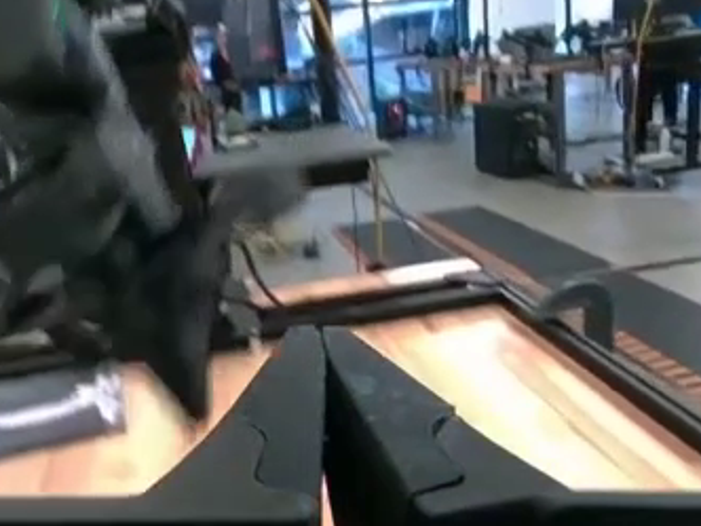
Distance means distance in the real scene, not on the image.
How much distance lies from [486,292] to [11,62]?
2.346ft

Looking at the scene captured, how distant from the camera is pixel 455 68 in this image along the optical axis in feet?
18.38

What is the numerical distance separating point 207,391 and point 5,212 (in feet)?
0.44

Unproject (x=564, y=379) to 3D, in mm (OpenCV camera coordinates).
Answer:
(203, 111, 697)

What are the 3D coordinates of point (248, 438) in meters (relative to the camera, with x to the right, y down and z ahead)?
(-0.010, 0.017, 0.068)

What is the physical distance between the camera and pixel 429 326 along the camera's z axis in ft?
2.74

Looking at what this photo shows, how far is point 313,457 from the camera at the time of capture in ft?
0.22

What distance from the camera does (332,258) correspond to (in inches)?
140.61

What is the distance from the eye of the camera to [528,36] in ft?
17.36

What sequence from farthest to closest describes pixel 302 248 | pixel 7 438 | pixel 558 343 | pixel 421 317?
pixel 302 248, pixel 421 317, pixel 558 343, pixel 7 438

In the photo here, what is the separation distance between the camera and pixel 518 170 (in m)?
5.03

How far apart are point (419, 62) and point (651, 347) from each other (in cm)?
361.2

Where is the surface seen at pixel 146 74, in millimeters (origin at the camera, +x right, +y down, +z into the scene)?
(-163, -150, 522)

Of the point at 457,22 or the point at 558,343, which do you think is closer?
the point at 558,343

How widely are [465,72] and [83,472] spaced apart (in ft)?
17.84

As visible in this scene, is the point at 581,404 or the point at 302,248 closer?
the point at 581,404

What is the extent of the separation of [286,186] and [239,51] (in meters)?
1.11

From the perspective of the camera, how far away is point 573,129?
5007mm

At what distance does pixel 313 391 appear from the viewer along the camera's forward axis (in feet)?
0.27

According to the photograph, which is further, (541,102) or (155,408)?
(541,102)

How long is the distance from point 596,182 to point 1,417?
440.7cm

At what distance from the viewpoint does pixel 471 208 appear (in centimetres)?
435.6

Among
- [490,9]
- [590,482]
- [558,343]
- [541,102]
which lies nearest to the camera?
[590,482]
